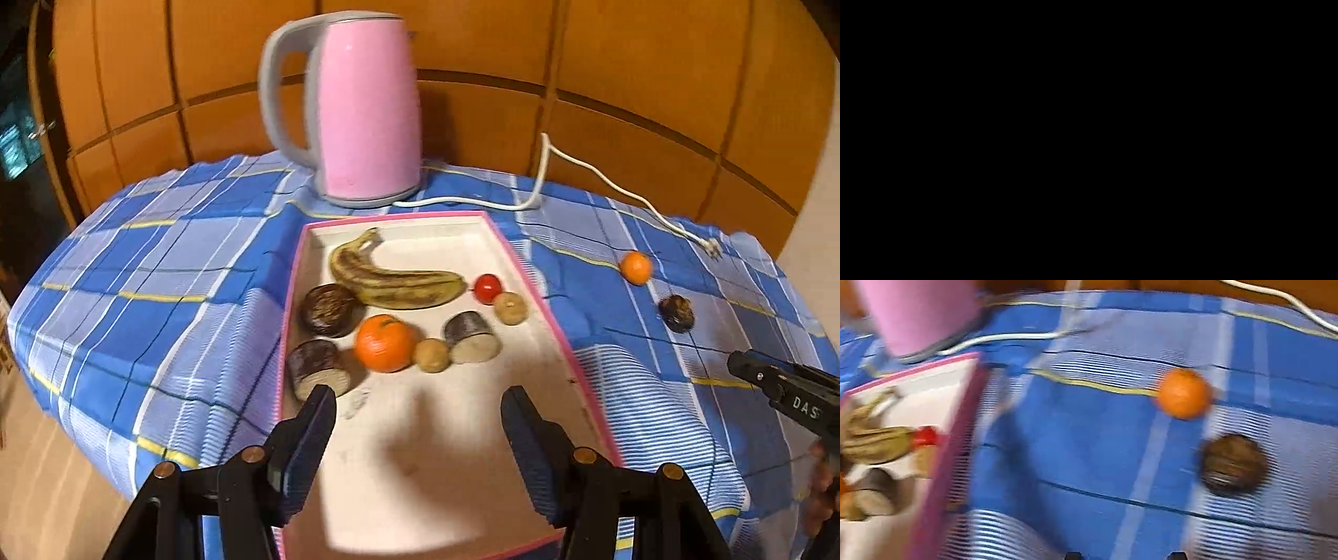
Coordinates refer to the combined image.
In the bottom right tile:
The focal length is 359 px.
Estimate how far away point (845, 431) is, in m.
0.27
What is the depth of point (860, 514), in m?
0.22
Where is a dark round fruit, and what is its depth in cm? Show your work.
Pixel: (1231, 463)
Opposite edges: (1234, 433), (1234, 497)
Apparent size = 497 - 433 = 64 px
Physical size ≈ 4.0 cm
Distance from the camera = focal length × physical size / apparent size = 359 × 4.0 / 64 = 22.4 cm
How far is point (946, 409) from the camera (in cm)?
30.2
